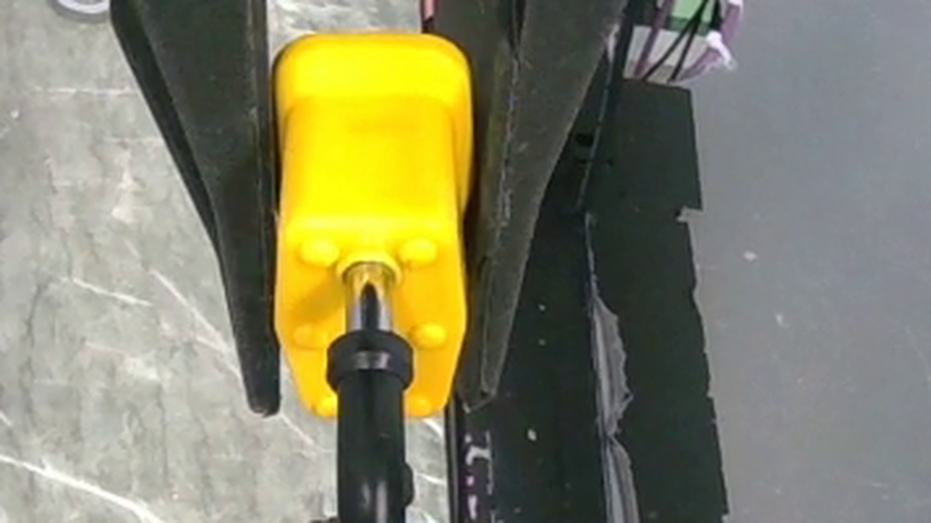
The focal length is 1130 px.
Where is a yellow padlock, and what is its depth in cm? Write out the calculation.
Location: (372, 90)
Endpoints: (278, 226), (461, 226)
Apparent span = 461 − 278 = 183 px
Actual span ≈ 2.3 cm
Depth = focal length × actual span ÷ apparent span = 1130 × 2.3 ÷ 183 = 14.2 cm
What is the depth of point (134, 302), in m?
0.446
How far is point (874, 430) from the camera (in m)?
0.521
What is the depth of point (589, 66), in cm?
15.8
